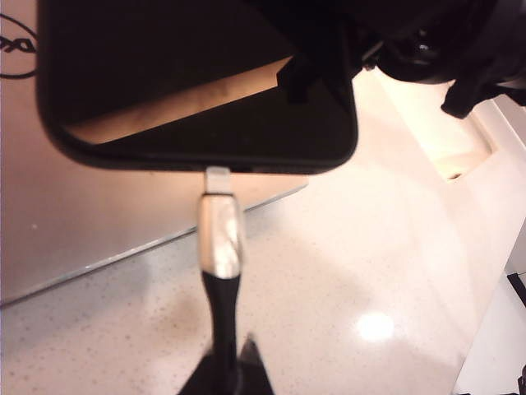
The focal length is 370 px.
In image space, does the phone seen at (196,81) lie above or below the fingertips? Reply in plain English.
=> In the 2D image, the phone seen at (196,81) is above the fingertips.
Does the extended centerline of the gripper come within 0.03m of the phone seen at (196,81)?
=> no
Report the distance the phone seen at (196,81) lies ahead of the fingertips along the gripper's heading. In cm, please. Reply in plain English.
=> The fingertips would draw even with the phone seen at (196,81) after a forward move of 2.2cm.
